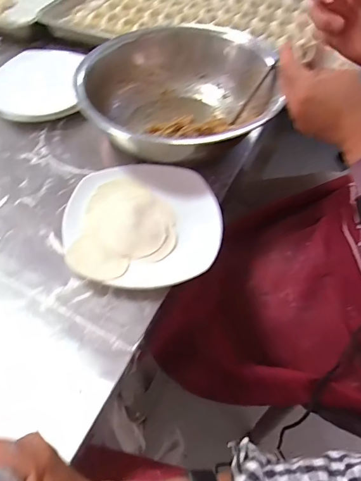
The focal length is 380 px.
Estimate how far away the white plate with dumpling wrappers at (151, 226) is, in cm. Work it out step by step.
Endpoints: (61, 226), (222, 226)
True size ≈ 19.7 cm
Size in the image = 222 - 61 = 161 px
Depth = focal length × true size / size in the image = 380 × 19.7 / 161 = 46.5 cm
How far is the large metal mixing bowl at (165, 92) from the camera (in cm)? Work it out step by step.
Endpoints: (76, 96), (283, 96)
True size ≈ 29.9 cm
Size in the image = 283 - 76 = 207 px
Depth = focal length × true size / size in the image = 380 × 29.9 / 207 = 54.9 cm
